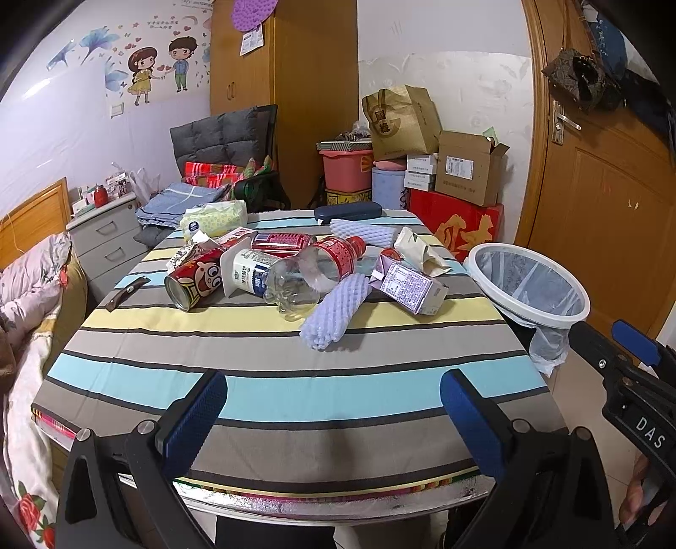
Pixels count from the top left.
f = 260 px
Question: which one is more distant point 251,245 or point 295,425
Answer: Point 251,245.

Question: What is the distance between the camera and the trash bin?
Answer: 41.3 centimetres.

